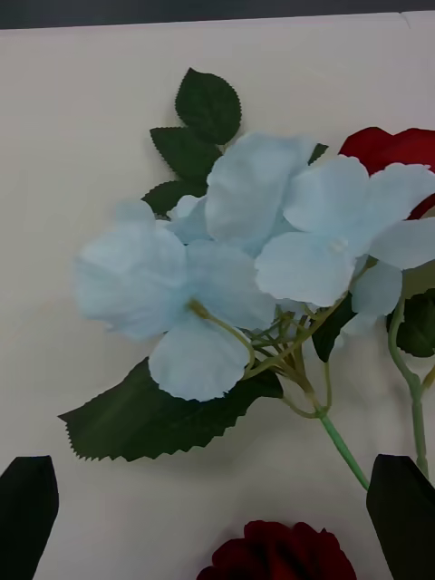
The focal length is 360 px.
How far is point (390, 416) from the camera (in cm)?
21.7
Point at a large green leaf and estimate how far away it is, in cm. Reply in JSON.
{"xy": [212, 107], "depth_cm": 25.2}
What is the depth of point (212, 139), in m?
0.247
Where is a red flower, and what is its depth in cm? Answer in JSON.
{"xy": [262, 550], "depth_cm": 18.5}
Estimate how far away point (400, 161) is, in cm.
18.7
